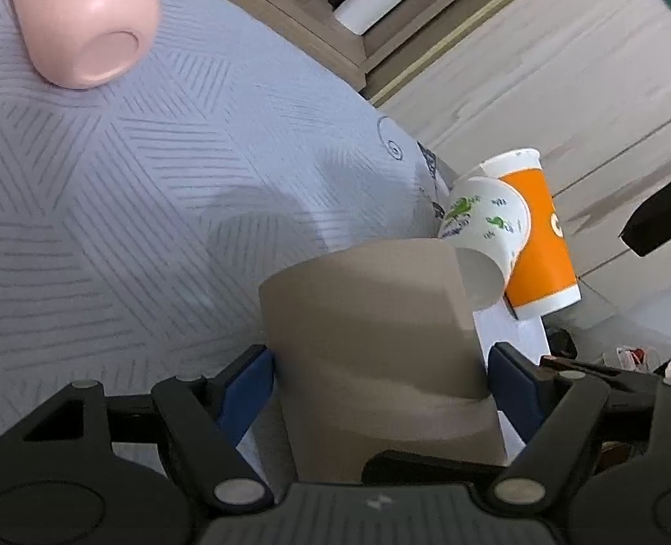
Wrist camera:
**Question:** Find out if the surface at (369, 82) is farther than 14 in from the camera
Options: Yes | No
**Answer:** Yes

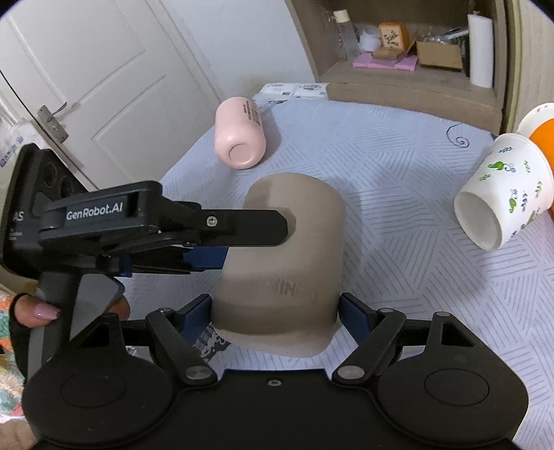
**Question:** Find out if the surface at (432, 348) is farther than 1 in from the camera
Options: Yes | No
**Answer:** Yes

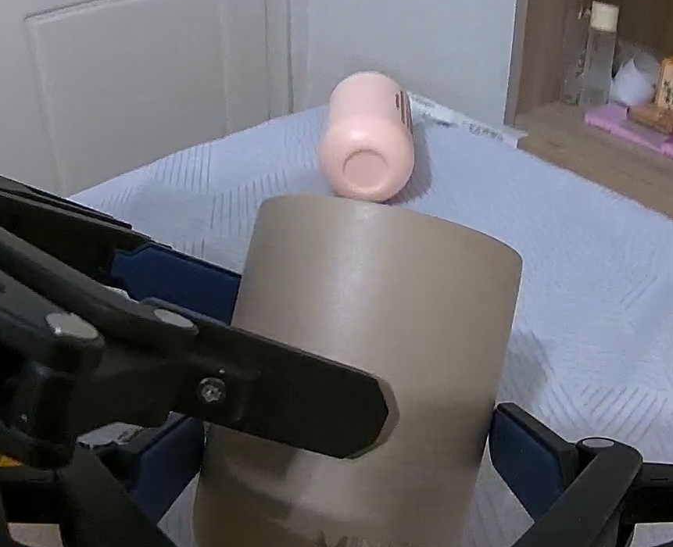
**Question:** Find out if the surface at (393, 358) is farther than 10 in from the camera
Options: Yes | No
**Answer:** No

